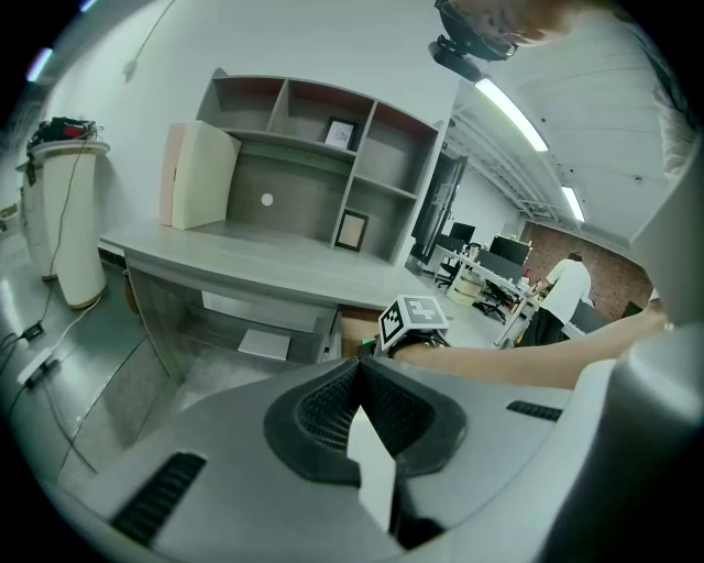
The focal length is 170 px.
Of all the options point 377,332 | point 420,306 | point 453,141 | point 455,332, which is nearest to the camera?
point 420,306

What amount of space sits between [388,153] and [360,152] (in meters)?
0.187

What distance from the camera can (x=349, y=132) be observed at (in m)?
0.509

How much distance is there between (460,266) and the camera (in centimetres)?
283.6

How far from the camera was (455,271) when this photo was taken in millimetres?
2984

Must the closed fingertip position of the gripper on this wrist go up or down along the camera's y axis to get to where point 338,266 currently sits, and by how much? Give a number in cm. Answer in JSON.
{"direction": "up", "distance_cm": 8.8}

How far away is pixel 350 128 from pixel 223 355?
3.337ft

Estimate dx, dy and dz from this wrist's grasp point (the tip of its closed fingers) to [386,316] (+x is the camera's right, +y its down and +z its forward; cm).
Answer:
(4.3, 0.7, 15.2)

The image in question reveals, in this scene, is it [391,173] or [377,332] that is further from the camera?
[391,173]

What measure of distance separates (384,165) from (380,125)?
16.8 cm

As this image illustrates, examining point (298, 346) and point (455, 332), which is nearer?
point (298, 346)

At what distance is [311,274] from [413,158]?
2.109 ft

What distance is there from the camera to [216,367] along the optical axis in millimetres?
476

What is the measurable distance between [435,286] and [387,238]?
2.908 m

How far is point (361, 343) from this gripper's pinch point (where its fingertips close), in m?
0.323

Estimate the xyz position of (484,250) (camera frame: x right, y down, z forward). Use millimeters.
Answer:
(2030, -450, 2199)

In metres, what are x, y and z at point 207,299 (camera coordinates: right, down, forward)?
(-0.704, 0.100, 0.639)

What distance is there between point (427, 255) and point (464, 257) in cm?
85.9

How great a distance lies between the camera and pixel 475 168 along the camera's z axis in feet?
8.697

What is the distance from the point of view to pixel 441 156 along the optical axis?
281.8 cm

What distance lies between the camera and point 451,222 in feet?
10.522

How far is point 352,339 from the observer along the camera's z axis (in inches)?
16.34

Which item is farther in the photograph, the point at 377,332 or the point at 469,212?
the point at 469,212

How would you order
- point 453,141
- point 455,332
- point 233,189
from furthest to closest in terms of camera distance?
point 453,141 → point 455,332 → point 233,189

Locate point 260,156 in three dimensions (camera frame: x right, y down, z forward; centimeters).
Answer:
(-37.2, -48.2, 51.5)

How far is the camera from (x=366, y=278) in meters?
0.452

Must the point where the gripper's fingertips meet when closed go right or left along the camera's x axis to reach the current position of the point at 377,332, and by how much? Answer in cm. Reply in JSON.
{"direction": "right", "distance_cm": 5.7}
